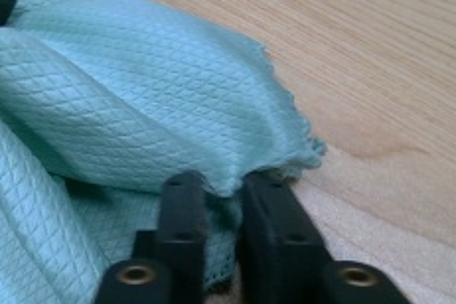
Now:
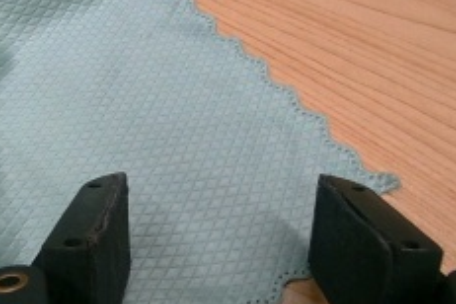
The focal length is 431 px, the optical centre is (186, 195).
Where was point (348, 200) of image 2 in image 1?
on the gripper
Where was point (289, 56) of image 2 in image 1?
out of view
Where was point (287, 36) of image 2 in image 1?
out of view
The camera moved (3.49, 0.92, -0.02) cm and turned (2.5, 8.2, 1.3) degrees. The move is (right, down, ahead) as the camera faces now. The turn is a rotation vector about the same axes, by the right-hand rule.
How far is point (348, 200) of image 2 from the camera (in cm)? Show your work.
Match in image 1: it moves with the camera, so can't triangulate
Depth by eye ~ 7.7 cm
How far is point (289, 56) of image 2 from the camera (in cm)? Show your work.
Match in image 1: out of view, so can't triangulate
Depth by eye ~ 14.5 cm
